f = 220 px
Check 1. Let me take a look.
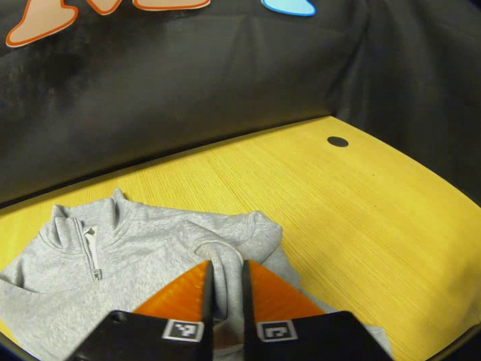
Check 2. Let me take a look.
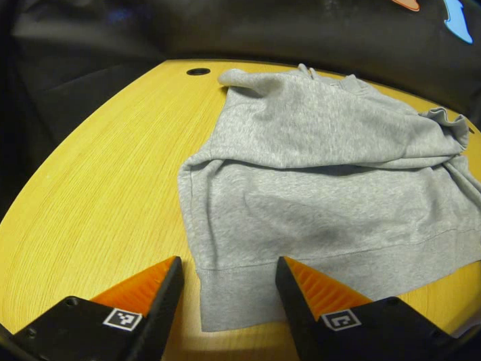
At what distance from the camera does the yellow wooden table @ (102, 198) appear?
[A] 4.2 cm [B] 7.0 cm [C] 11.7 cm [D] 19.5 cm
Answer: D
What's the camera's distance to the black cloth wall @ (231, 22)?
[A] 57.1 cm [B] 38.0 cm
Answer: B
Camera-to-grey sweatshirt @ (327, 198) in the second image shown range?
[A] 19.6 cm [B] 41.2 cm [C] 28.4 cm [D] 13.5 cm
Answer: A
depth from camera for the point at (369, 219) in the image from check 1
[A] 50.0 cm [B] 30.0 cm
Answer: B
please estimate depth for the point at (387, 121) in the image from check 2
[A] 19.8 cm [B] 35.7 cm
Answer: A
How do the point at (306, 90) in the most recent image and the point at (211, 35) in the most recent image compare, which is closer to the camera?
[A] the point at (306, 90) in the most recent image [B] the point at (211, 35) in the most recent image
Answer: A
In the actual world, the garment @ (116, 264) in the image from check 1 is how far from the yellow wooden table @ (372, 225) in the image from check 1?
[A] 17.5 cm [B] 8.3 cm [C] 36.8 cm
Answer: C
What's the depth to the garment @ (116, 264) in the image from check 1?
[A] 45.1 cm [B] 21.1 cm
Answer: B
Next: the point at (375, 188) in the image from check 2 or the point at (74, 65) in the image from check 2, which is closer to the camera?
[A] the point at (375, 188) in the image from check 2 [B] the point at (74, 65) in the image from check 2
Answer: A
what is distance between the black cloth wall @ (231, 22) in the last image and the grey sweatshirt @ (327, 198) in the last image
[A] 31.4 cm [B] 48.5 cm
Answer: B
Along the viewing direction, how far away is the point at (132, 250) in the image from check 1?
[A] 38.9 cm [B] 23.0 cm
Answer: B
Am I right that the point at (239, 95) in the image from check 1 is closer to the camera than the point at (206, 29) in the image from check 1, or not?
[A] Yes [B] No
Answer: B
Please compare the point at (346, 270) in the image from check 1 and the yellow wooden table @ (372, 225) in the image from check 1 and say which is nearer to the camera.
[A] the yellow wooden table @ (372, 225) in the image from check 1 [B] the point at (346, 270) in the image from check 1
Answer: B
